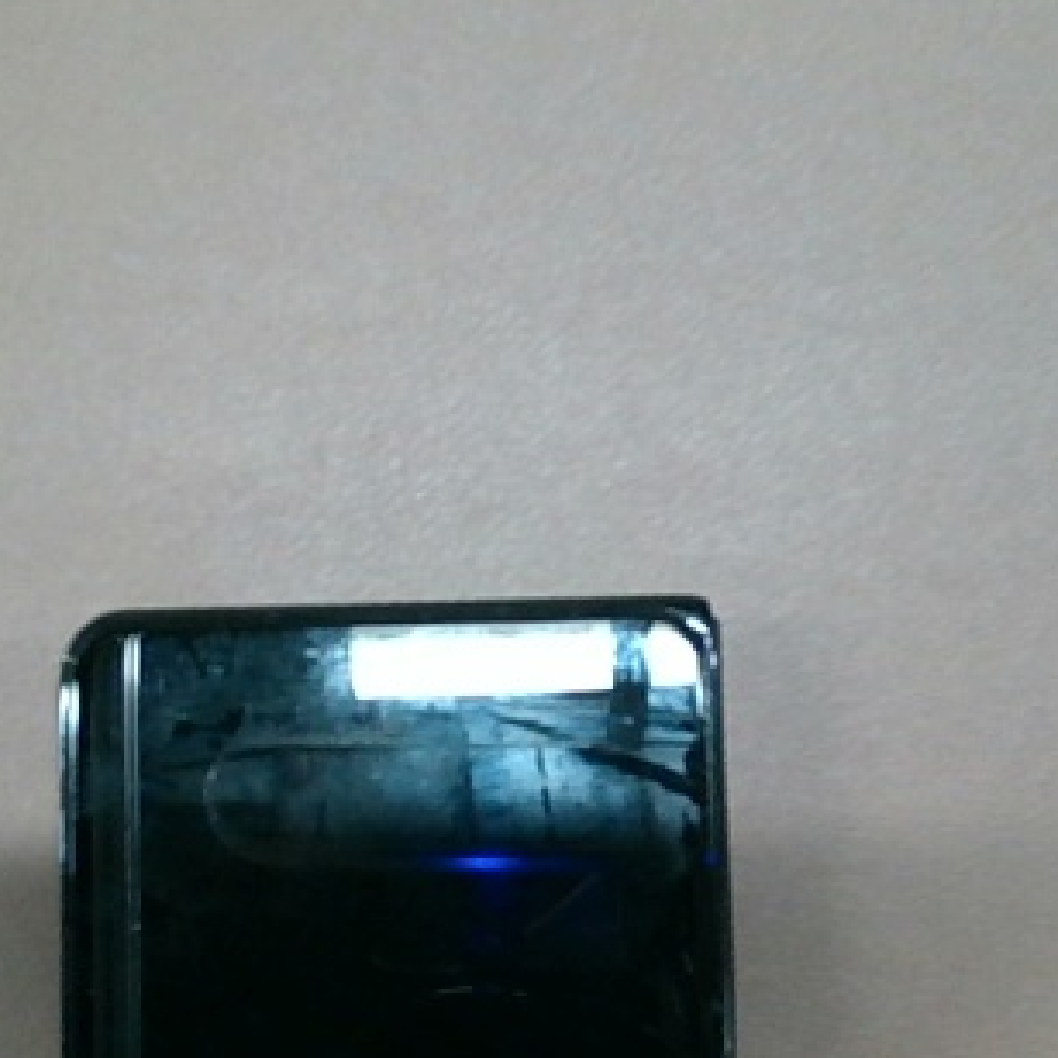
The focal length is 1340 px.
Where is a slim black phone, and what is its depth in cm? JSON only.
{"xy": [398, 952], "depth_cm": 13.6}
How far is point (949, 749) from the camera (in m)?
0.156
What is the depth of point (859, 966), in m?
0.156
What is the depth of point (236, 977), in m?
0.136
